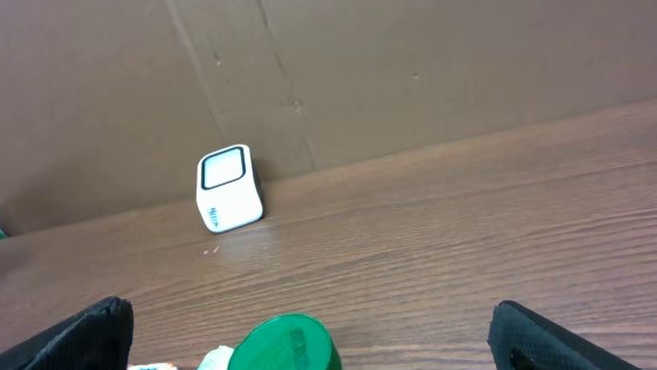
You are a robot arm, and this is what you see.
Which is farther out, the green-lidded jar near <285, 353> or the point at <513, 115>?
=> the point at <513, 115>
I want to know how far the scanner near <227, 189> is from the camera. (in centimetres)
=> roughly 53.5 cm
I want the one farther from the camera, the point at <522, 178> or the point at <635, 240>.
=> the point at <522, 178>
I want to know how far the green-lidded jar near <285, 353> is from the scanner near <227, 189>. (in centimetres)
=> roughly 34.9 cm
